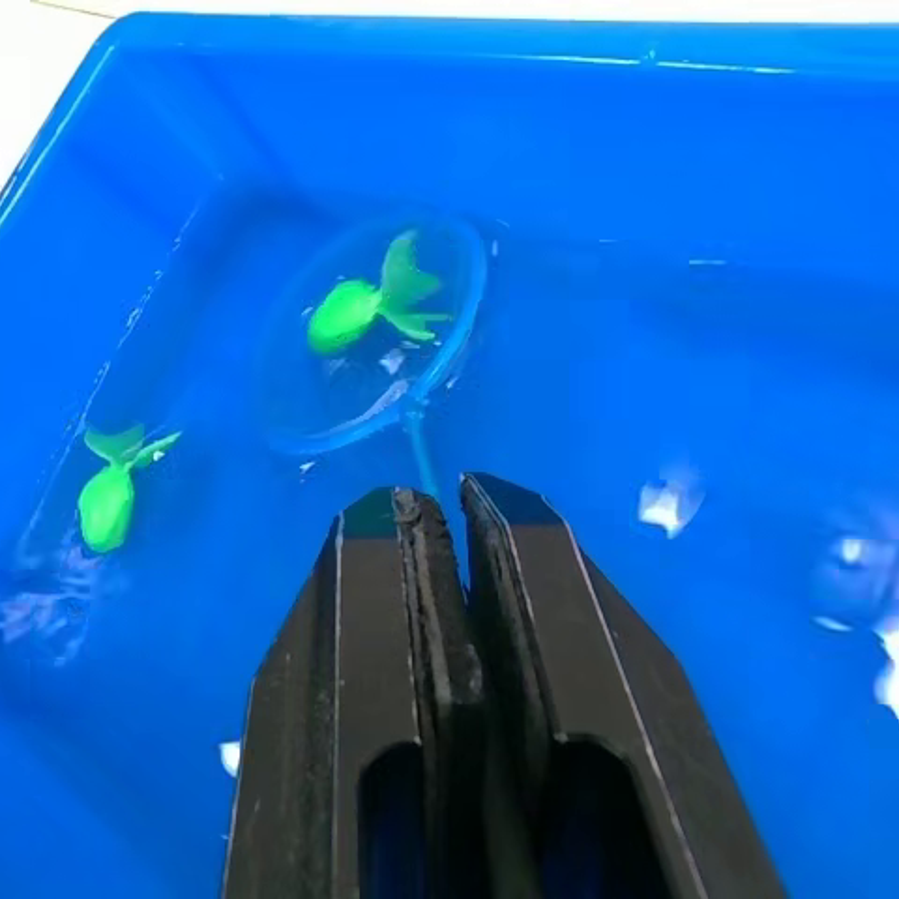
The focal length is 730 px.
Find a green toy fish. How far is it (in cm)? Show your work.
Pixel: (109, 495)
Endpoints: (122, 542), (132, 428)
Apparent size = sqrt((132 - 122)^2 + (542 - 428)^2) = 114 px
Real size ≈ 3.4 cm
Depth = focal length * real size / apparent size = 730 * 3.4 / 114 = 21.8 cm
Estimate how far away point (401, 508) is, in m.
0.082
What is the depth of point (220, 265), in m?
0.224
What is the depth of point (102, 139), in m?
0.202
